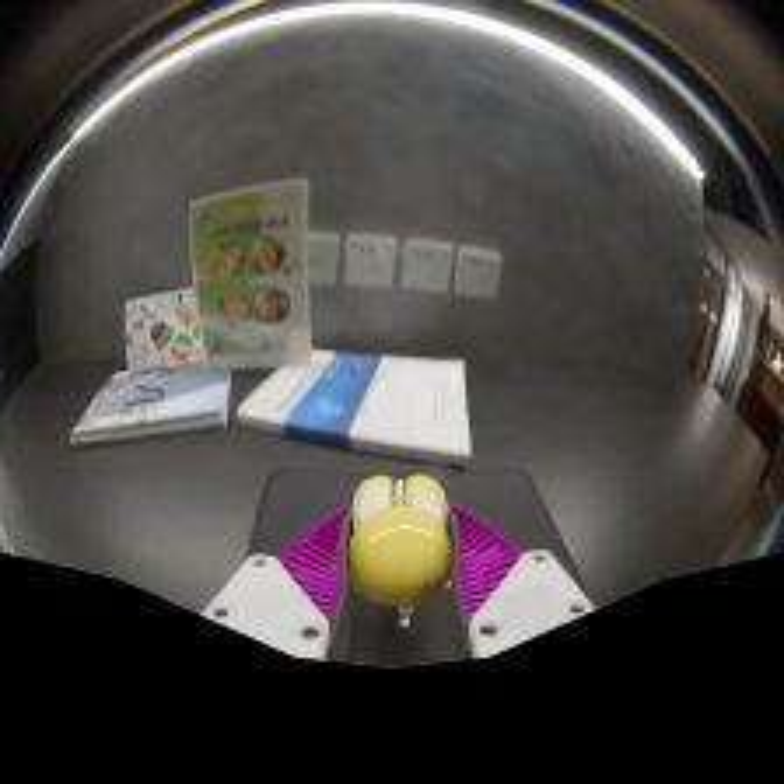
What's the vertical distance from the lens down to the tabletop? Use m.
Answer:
about 0.23 m
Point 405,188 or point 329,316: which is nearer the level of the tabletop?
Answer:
point 329,316
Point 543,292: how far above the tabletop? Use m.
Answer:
about 0.18 m
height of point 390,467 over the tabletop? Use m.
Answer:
about 0.00 m
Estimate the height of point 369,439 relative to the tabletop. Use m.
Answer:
about 0.02 m
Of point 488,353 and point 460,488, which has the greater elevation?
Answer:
point 488,353
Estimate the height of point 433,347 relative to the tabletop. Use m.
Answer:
about 0.03 m
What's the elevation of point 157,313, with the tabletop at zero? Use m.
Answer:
about 0.11 m
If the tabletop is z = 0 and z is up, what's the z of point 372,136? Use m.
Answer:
about 0.44 m
